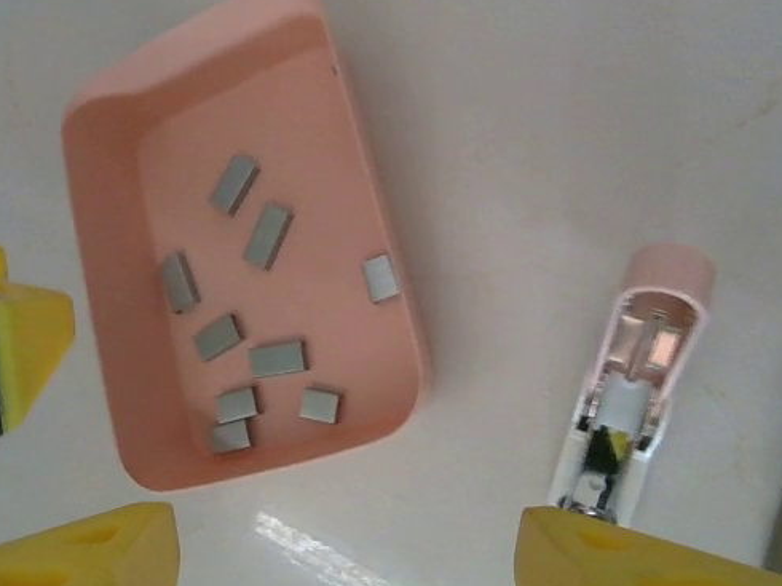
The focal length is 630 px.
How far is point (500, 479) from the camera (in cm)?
23.4
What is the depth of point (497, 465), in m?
0.235
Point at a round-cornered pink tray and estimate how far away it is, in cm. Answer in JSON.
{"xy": [243, 79], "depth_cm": 29.2}
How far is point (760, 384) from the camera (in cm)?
20.5
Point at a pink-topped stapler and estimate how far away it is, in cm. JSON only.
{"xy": [658, 313], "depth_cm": 16.4}
